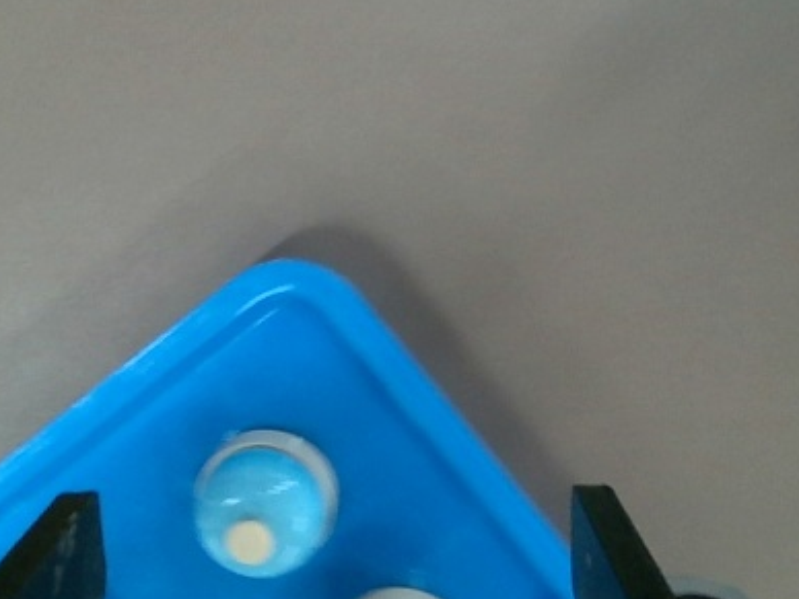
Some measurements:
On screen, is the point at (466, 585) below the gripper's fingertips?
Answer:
yes
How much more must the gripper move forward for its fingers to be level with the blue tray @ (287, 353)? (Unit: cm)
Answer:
19.3
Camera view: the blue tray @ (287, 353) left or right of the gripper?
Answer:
left
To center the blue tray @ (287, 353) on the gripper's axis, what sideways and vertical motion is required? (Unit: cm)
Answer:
3.4 to the left and 2.5 down
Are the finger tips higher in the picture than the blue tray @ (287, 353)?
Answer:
no
